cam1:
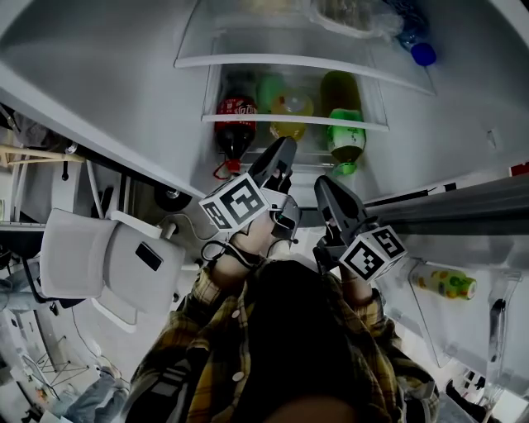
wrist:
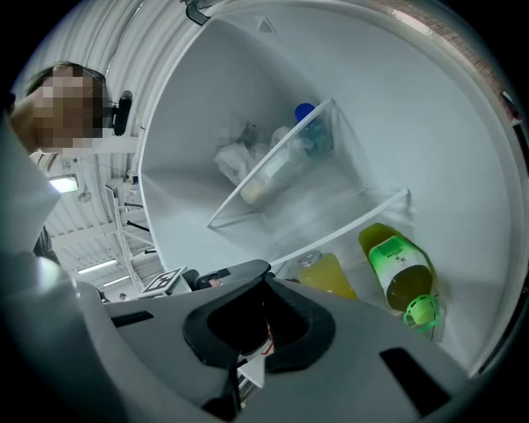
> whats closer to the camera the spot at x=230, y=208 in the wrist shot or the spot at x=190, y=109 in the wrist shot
spot at x=190, y=109 in the wrist shot
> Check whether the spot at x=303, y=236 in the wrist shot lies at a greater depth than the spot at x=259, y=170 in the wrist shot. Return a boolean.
True
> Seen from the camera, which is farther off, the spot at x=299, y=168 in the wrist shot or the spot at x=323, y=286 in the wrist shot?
spot at x=299, y=168 in the wrist shot
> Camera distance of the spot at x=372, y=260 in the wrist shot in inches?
8
